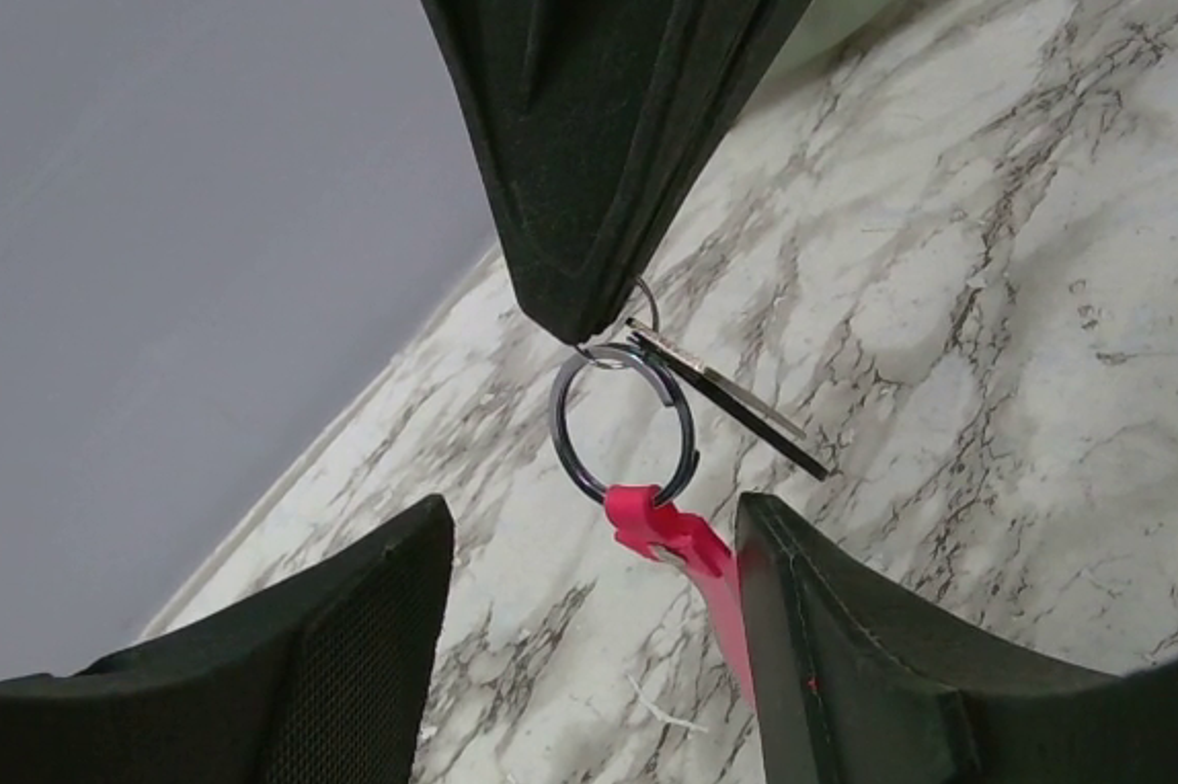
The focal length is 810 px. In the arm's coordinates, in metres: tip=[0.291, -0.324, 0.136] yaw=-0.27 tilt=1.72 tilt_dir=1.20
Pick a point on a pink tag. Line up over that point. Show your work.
Pink tag: pixel (663, 534)
Going straight down, the gripper lands at: (867, 769)
Gap right in the picture: about 0.009 m, ignoring height (the point only appears left of the landing spot because of the viewpoint)
Gap up in the picture: about -0.004 m
Picture right, in the arm's axes = (cos(yaw), sin(yaw)) = (cos(-0.27), sin(-0.27)) = (0.964, -0.267)
Picture up, in the arm's axes = (-sin(yaw), cos(yaw)) = (0.267, 0.964)
Move = gap right * picture right + gap up * picture up = 0.009 * (0.964, -0.267) + (-0.004) * (0.267, 0.964) = (0.008, -0.006) m
Target = tip + move = (0.291, -0.324) + (0.008, -0.006) = (0.299, -0.330) m
Length of the move = sqrt(0.008^2 + (-0.006)^2) = 0.010 m
Lined up before the move (within 0.02 m)? 0.010 < 0.02, so yes
